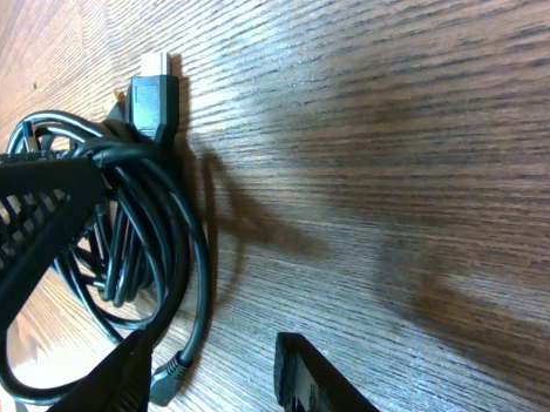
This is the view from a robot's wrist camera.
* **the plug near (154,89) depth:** 16 cm.
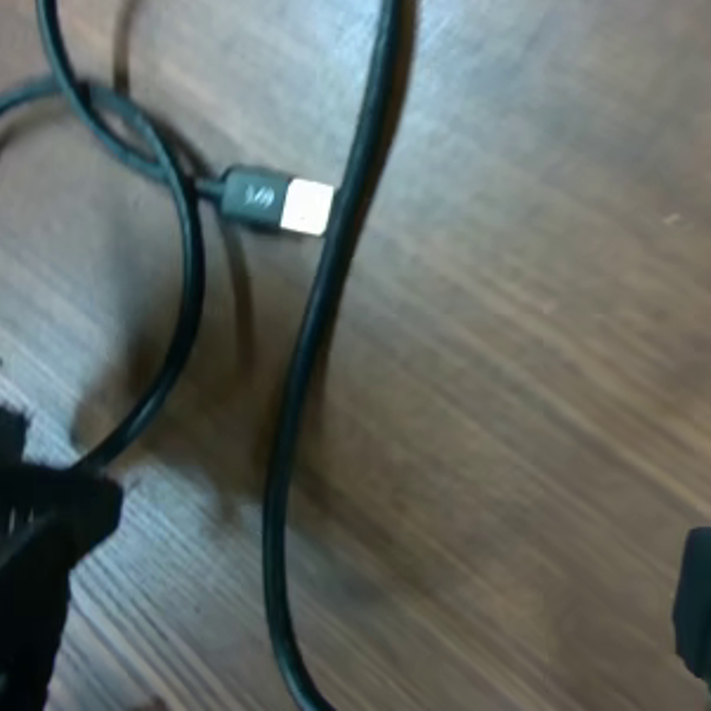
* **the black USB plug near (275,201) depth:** 20 cm.
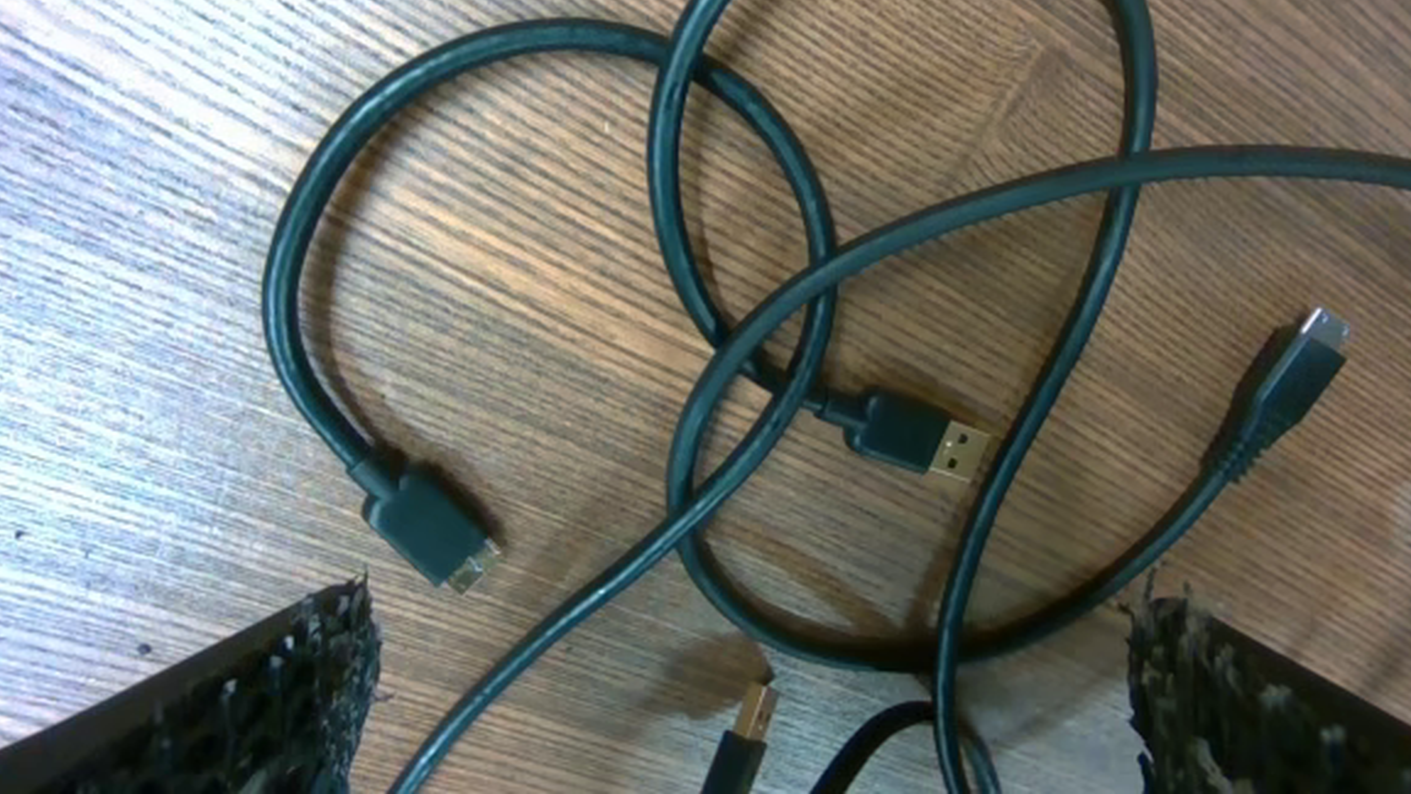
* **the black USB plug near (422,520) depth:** 15 cm.
